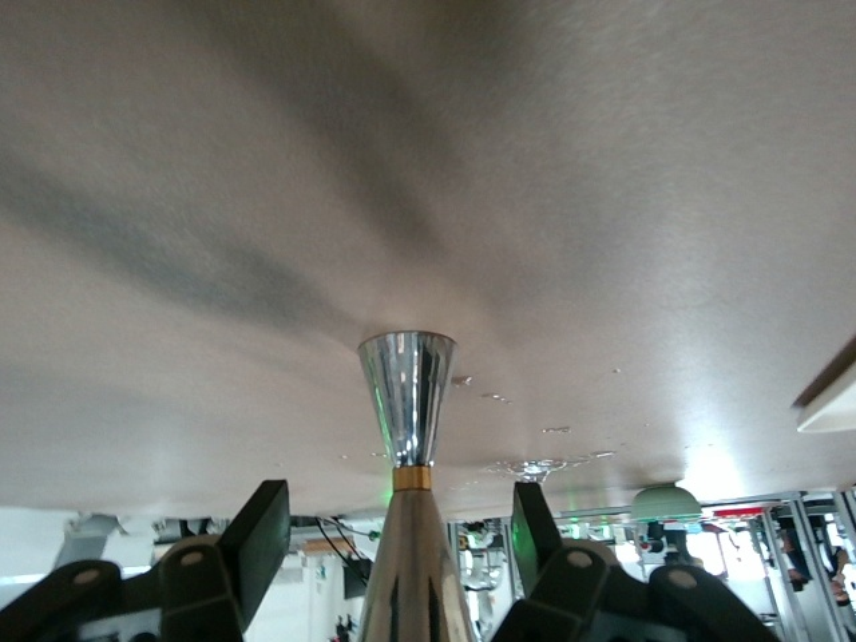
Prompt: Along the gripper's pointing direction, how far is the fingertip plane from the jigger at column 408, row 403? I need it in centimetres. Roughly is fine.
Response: About 3 cm

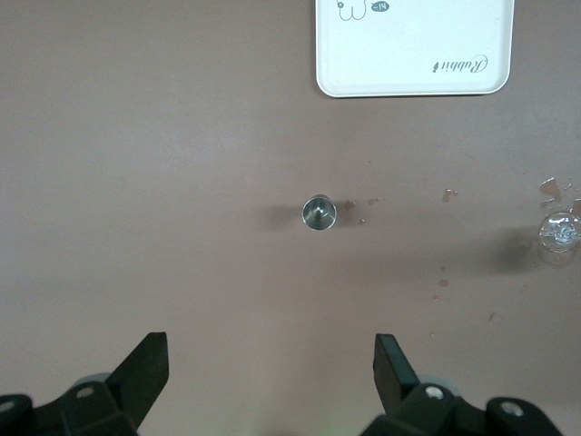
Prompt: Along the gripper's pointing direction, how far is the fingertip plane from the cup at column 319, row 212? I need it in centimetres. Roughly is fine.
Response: About 44 cm

